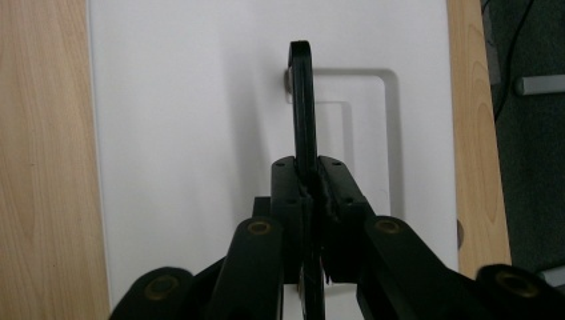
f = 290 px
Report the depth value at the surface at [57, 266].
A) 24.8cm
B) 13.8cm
A
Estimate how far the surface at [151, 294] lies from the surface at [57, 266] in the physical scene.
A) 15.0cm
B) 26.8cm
B
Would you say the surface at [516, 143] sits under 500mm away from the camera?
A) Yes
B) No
B
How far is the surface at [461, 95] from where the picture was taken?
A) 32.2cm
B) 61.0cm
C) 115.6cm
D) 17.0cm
A
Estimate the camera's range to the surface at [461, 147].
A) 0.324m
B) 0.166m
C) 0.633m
A
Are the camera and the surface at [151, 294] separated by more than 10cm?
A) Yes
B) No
B
